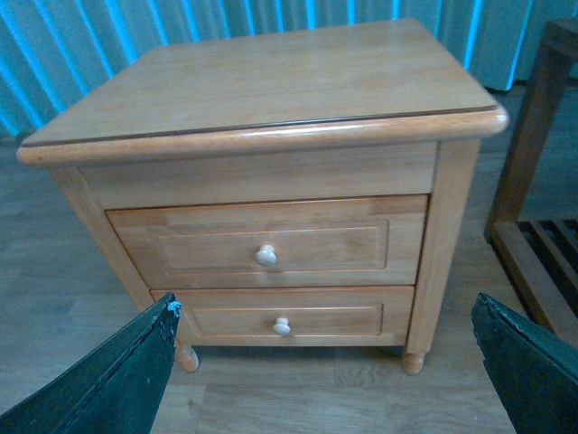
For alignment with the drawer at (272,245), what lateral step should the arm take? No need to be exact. Left by 3 cm
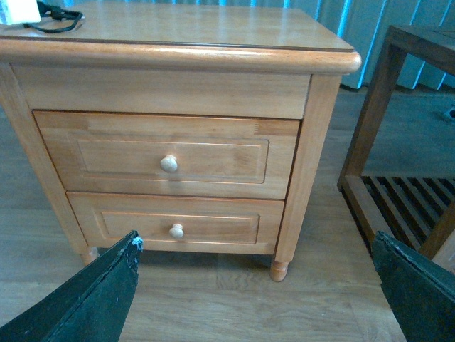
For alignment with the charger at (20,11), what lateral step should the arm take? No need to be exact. Left by 27 cm
